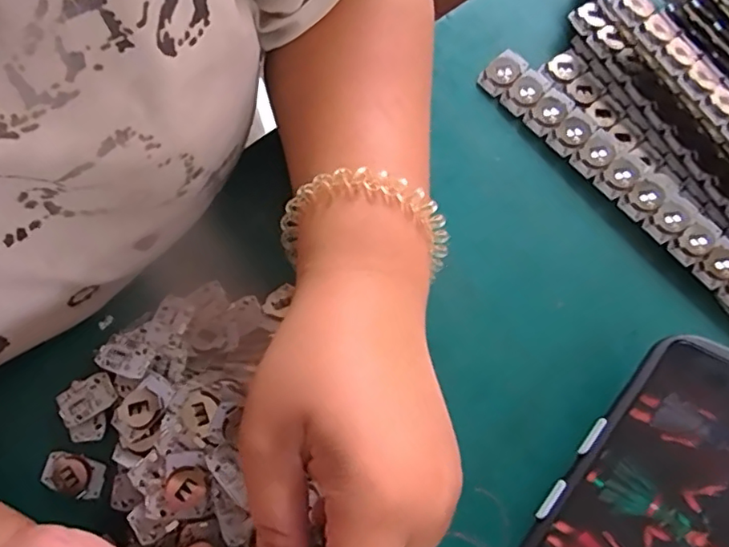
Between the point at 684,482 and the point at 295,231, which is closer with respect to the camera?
the point at 295,231

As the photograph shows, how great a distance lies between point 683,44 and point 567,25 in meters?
0.065

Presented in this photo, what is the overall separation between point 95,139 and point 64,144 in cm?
1.1

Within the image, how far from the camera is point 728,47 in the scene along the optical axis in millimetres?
348

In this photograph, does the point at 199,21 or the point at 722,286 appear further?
the point at 722,286

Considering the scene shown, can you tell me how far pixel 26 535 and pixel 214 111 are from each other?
0.586 feet

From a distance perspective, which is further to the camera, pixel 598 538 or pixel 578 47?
pixel 578 47

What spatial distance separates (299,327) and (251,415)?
3.4 cm

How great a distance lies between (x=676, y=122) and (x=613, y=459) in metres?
0.197

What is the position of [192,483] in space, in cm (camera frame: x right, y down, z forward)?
(-7.7, 9.3, 24.1)

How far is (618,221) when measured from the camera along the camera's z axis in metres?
0.340

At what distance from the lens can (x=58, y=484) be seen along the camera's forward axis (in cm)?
26.2

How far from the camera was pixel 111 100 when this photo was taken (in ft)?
0.610

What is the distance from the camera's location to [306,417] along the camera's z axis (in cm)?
17.7

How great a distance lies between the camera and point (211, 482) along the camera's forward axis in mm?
244

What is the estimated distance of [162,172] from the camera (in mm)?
221

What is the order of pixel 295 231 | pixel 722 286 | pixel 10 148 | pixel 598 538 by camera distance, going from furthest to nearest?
pixel 722 286 > pixel 598 538 > pixel 295 231 > pixel 10 148

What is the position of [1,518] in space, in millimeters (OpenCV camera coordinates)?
(-143, 96, 207)

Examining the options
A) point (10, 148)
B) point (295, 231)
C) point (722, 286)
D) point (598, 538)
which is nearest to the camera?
point (10, 148)

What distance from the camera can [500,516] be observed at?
0.974 feet

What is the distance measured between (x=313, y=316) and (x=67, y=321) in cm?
14.7

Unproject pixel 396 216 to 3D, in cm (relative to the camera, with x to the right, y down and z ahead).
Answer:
(1.1, -2.3, 22.4)

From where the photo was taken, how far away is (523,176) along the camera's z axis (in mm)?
342
